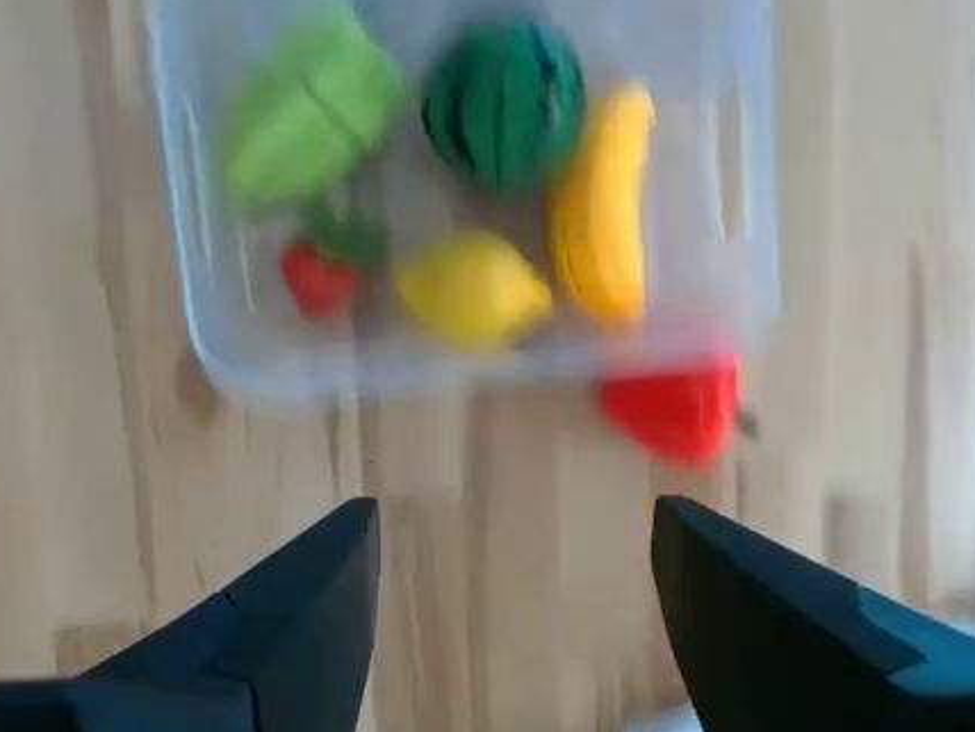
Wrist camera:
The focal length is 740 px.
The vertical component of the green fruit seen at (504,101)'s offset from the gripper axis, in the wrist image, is 63mm up.
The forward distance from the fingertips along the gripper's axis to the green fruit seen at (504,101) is 190mm.
